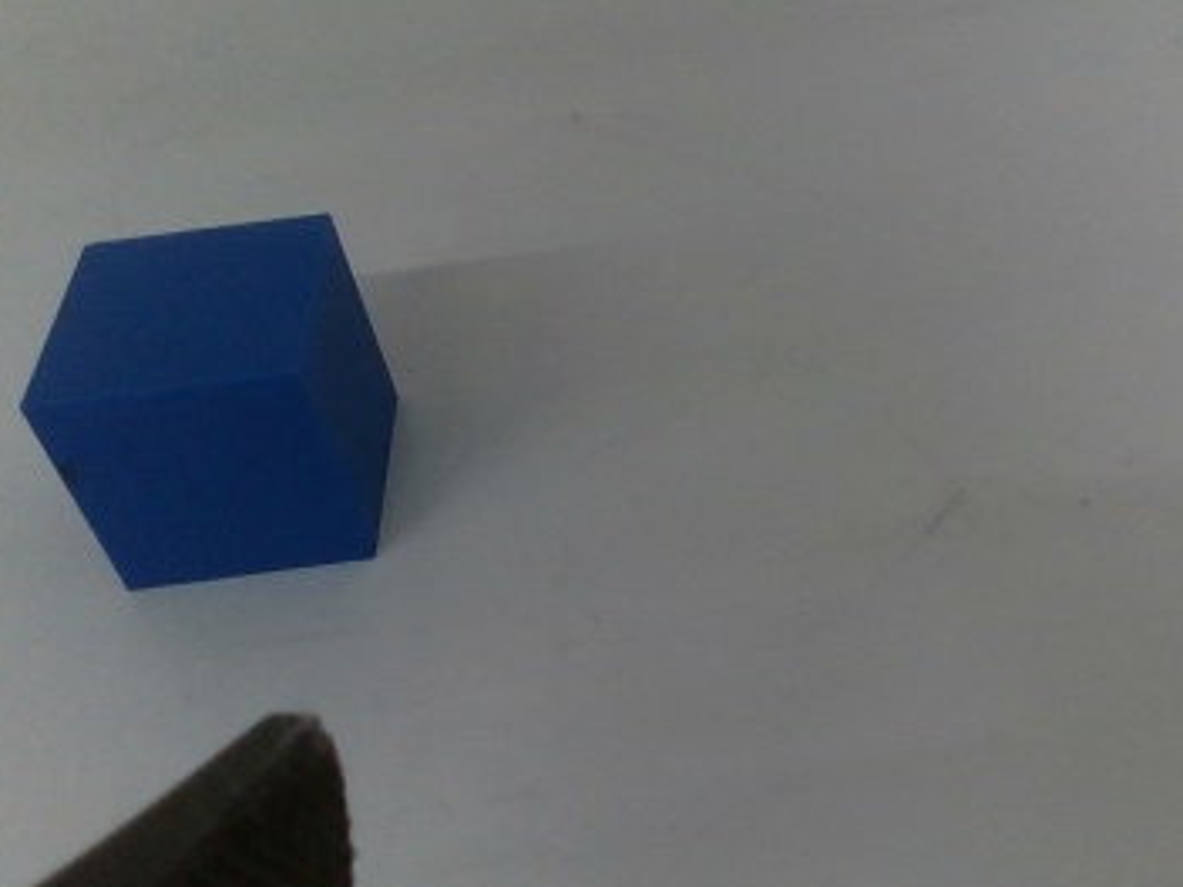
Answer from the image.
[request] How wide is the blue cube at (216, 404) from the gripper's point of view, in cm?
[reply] 7.5 cm.
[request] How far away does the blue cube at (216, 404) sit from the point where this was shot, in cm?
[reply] 27.7 cm.
